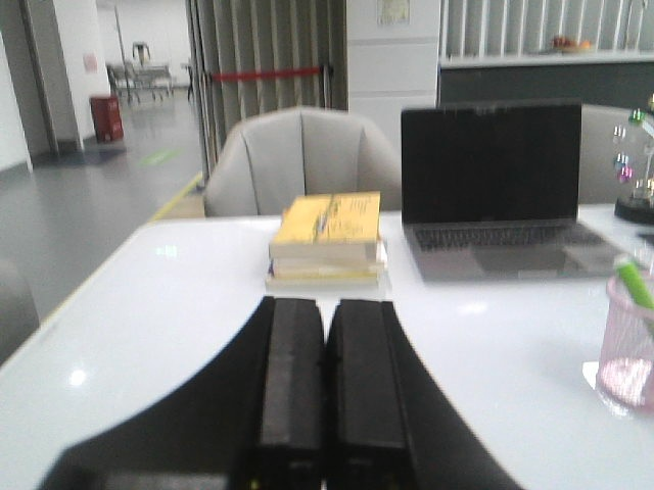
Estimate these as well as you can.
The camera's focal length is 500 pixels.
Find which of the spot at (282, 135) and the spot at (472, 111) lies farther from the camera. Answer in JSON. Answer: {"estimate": "spot at (282, 135)"}
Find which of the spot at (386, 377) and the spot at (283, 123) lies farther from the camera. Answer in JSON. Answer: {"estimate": "spot at (283, 123)"}
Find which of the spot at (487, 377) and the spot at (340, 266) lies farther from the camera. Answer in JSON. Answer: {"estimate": "spot at (340, 266)"}
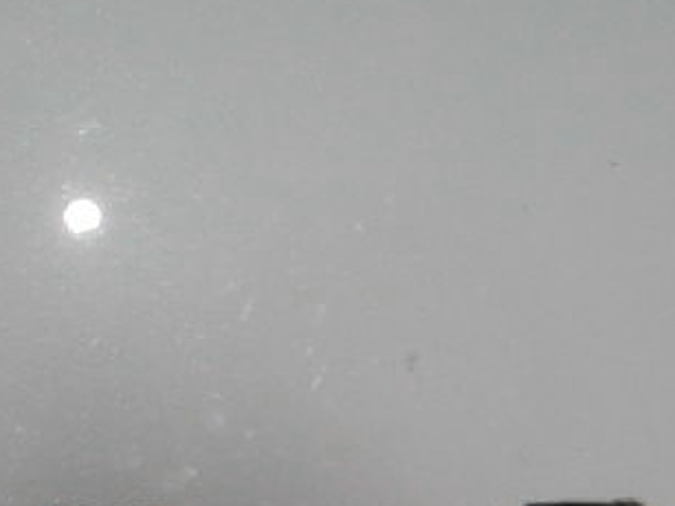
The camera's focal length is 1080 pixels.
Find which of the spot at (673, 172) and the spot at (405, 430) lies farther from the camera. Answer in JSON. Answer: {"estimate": "spot at (673, 172)"}
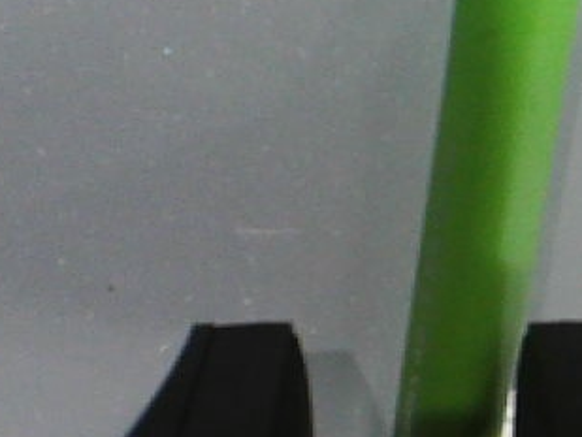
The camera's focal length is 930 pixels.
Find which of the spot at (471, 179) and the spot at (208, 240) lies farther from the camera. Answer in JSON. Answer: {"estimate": "spot at (208, 240)"}
